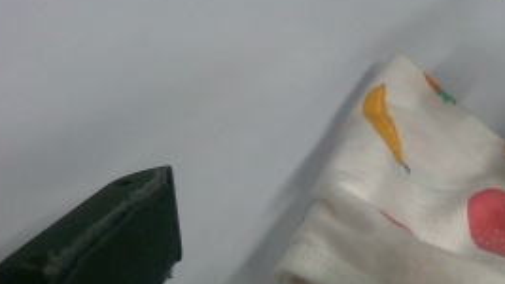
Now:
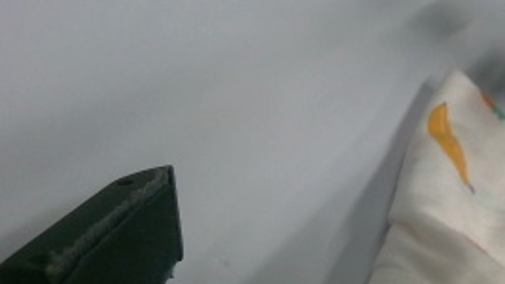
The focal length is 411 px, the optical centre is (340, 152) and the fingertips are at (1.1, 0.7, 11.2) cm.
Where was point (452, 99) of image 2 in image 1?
[392, 81]
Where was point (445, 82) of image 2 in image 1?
[387, 65]
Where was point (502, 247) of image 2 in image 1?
[434, 225]
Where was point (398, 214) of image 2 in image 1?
[318, 191]
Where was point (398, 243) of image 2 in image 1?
[314, 219]
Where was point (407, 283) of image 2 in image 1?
[316, 257]
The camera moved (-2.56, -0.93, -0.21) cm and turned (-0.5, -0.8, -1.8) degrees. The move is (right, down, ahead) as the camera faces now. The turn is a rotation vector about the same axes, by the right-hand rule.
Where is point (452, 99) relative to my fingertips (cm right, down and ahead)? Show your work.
In image 1: (392, 81)
Lens distortion: small
With the camera's turn undone = (392, 81) rotated by (0.5, 0.8, 1.8) degrees = (400, 79)
Disparity in x = 400 − 452 = -52 px
Pixels from centre = 400 − 340 = 60 px
Depth = (focal length × move right − pixels from centre × move ahead) / disparity = (411 × (-2.56) − 60 × (-0.21)) / (-52) = (-1052.16 − (-12.6)) / (-52) = -1039.56 / (-52) = 20.0 cm
Right of the camera = (x − centre x) × depth / focal length = (452 − 340) × 20.0 / 411 = 5.5 cm
Down from the camera = (y − centre y) × depth / focal length = (99 − 152) × 20.0 / 411 = -2.6 cm
Offset = (right, down, depth) − fingertips = (5.5, -2.6, 20.0) − (1.1, 0.7, 11.2) = (4.4, -3.3, 8.8) cm
Would the fingertips close on that exact spot? no
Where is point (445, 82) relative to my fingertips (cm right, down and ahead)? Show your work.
In image 1: (387, 65)
Lens distortion: small
With the camera's turn undone = (387, 65) rotated by (0.5, 0.8, 1.8) degrees = (396, 63)
Disparity in x = 396 − 445 = -49 px
Pixels from centre = 396 − 340 = 56 px
Depth = (focal length × move right − pixels from centre × move ahead) / disparity = (411 × (-2.56) − 56 × (-0.21)) / (-49) = (-1052.16 − (-11.76)) / (-49) = -1040.4 / (-49) = 21.2 cm
Right of the camera = (x − centre x) × depth / focal length = (445 − 340) × 21.2 / 411 = 5.4 cm
Down from the camera = (y − centre y) × depth / focal length = (82 − 152) × 21.2 / 411 = -3.6 cm
Offset = (right, down, depth) − fingertips = (5.4, -3.6, 21.2) − (1.1, 0.7, 11.2) = (4.3, -4.3, 10.0) cm
Would the fingertips close on that exact spot? no
